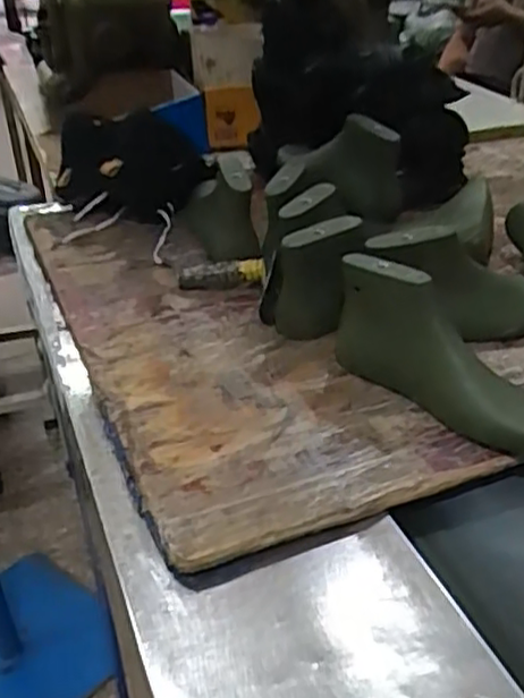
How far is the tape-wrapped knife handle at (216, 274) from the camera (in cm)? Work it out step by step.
Opposite edges: (177, 279), (265, 271)
Actual size ≈ 11.6 cm
Size in pixels = √((265 − 177)² + (279 − 271)²) = 88 px
Focal length ≈ 740 px
Distance from the camera = focal length × actual size / size in pixels = 740 × 11.6 / 88 = 97.5 cm
